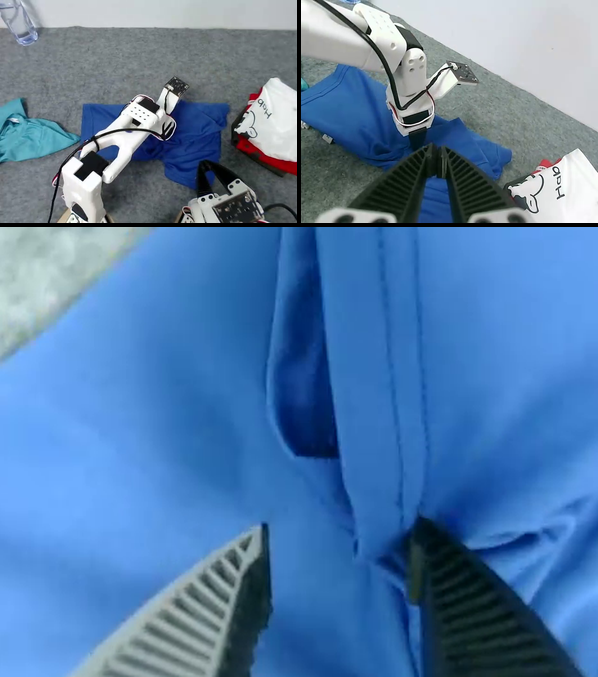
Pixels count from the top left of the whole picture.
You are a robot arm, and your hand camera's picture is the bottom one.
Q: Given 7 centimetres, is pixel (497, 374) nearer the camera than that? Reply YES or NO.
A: NO
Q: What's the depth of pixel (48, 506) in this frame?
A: 13.3 centimetres
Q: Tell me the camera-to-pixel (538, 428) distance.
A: 11.9 centimetres
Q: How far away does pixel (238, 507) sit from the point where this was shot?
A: 13.0 centimetres
